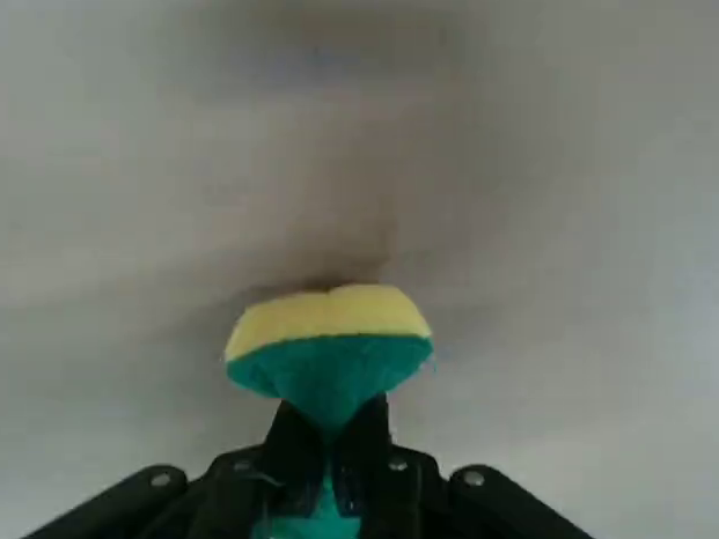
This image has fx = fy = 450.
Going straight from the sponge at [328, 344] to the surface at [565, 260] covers 9.3 cm.
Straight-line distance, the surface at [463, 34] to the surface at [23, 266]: 15.8 cm.
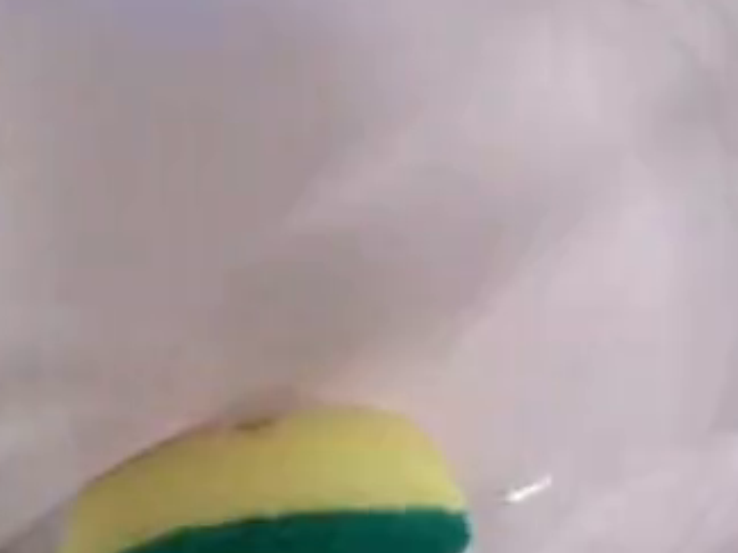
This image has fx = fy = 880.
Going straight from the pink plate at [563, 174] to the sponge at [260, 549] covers 7.6 cm.
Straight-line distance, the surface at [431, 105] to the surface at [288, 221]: 2.8 cm.
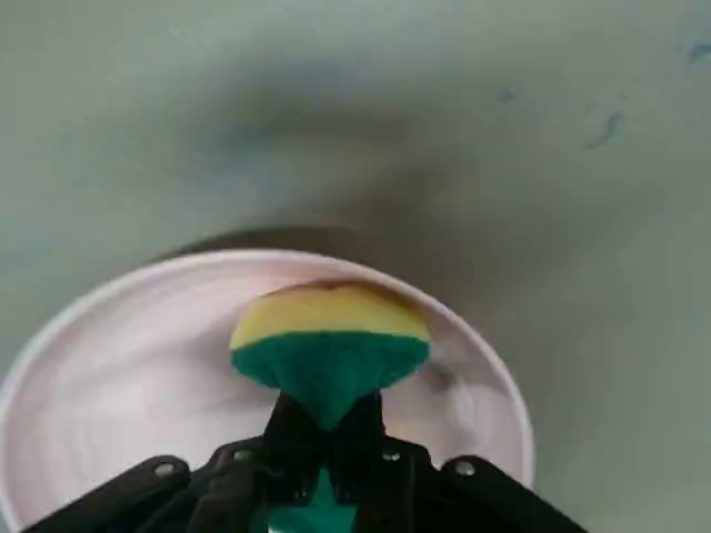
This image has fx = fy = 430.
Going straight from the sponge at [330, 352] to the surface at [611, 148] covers 11.6 cm.
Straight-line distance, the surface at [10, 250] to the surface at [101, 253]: 3.1 cm.
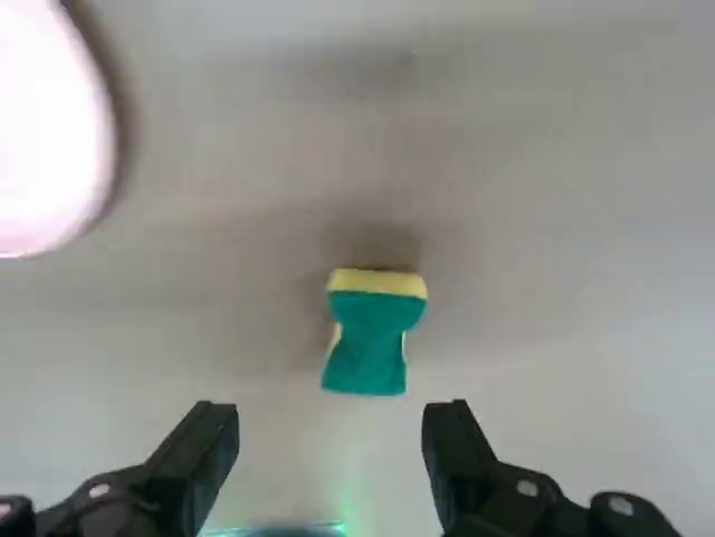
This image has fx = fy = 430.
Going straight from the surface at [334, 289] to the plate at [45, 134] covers 19.5 cm.
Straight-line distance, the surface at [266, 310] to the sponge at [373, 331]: 9.2 cm.
